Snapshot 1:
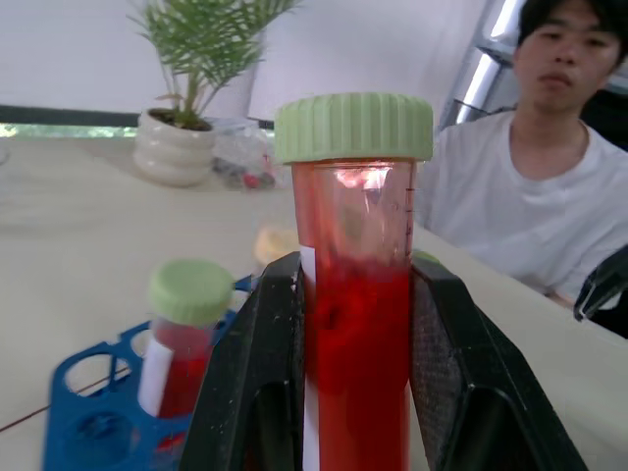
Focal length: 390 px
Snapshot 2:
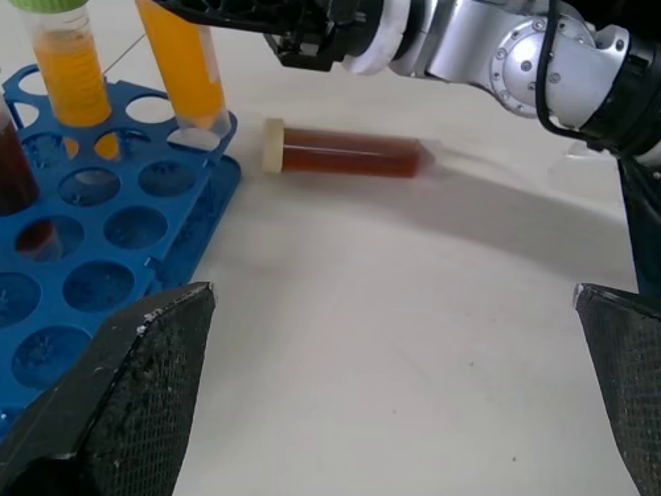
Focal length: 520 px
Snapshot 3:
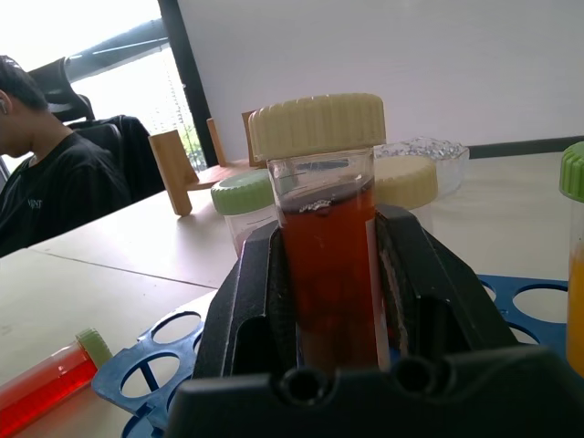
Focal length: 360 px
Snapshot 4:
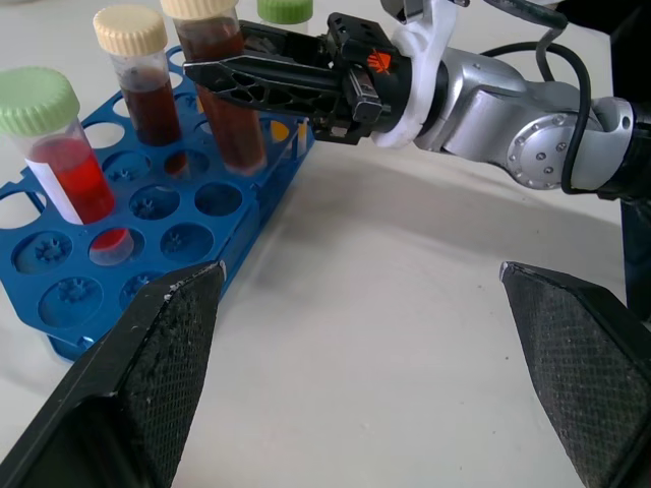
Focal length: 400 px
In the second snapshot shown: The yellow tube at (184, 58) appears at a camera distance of 0.247 m.
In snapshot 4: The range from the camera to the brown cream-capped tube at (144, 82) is 0.222 m.
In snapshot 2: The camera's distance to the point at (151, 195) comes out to 0.263 m.
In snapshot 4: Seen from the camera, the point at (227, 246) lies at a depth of 0.231 m.
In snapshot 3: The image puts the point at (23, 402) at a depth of 0.210 m.
